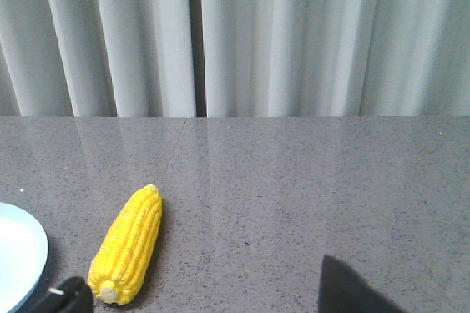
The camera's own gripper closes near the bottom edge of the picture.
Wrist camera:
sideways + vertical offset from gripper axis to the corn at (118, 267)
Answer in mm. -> Left 77 mm, down 119 mm.
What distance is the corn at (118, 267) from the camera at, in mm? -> 362 mm.
